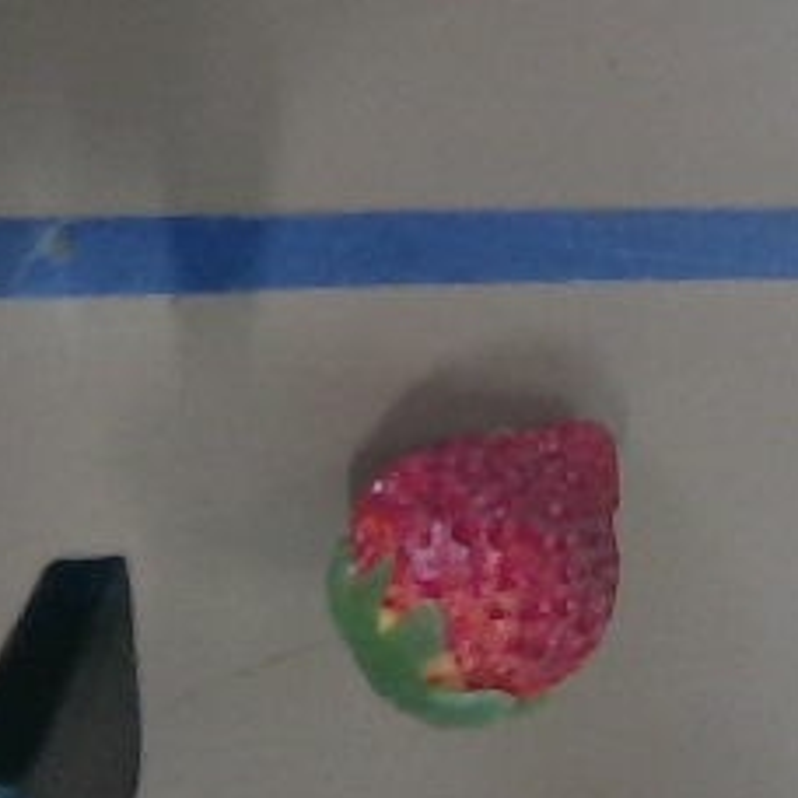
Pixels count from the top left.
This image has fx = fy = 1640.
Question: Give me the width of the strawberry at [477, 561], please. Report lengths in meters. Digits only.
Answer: 0.032

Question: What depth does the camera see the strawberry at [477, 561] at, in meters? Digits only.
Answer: 0.176

